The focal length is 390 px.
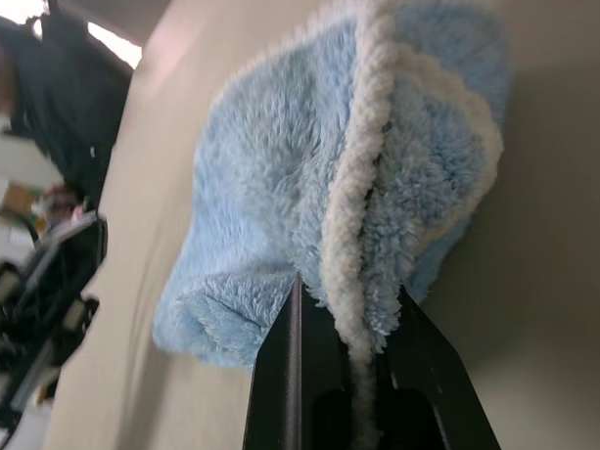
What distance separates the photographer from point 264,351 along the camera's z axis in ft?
0.208

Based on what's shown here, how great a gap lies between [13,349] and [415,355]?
0.725ft

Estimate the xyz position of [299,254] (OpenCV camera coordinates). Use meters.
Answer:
(0.000, 0.006, 0.072)

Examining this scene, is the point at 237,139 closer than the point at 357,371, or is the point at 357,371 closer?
the point at 357,371

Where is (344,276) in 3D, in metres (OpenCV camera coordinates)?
(0.007, 0.008, 0.062)

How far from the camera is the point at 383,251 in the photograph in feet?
0.205

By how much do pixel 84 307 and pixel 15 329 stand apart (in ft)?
0.115

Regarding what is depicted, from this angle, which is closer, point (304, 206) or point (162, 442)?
point (304, 206)

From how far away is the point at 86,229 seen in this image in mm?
193

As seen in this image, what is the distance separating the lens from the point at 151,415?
0.786 feet

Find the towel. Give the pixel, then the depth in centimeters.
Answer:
(283, 187), 8.1 centimeters

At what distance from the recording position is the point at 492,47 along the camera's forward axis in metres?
0.083

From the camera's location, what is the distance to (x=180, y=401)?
8.48 inches

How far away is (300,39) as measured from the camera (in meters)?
0.083

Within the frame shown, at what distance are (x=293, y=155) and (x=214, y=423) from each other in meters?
0.152

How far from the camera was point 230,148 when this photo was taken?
95mm
